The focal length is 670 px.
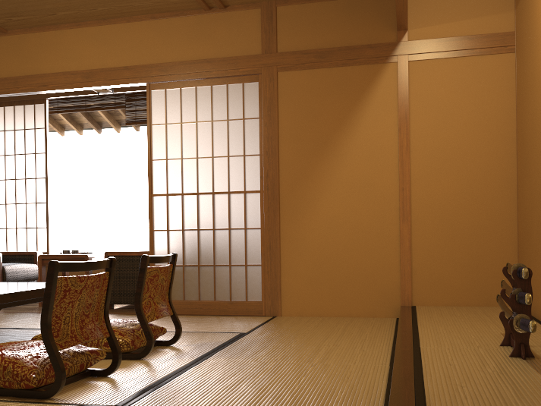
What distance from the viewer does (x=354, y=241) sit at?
523cm

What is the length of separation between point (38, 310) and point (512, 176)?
4.13 m

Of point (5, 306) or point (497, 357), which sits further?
point (5, 306)

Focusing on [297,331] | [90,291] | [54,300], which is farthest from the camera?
[297,331]

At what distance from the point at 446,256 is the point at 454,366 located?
2.45m

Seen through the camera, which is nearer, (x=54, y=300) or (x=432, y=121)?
(x=54, y=300)

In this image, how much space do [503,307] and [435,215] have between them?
1.83 m

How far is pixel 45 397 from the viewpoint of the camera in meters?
2.55

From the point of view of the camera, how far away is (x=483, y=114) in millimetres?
5095

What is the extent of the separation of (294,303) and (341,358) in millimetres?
1889

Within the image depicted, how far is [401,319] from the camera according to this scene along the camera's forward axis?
4.30 metres

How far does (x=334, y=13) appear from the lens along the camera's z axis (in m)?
5.35

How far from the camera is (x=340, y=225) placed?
17.3 ft

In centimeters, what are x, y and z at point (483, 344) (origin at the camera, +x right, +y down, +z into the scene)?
(103, 68, 328)

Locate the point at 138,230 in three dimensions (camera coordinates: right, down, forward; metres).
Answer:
(-2.75, 0.57, 13.85)

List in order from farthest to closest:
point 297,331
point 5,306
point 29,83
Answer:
point 29,83, point 297,331, point 5,306

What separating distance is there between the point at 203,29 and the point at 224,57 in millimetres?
300

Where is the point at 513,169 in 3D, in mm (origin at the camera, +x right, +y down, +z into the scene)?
(1759, -237, 5037)

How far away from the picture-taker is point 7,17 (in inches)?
220

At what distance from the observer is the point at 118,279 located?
5.97 meters

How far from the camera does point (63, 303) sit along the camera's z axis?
8.69ft

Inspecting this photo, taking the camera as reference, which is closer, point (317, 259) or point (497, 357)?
point (497, 357)

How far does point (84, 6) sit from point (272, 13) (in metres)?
1.50
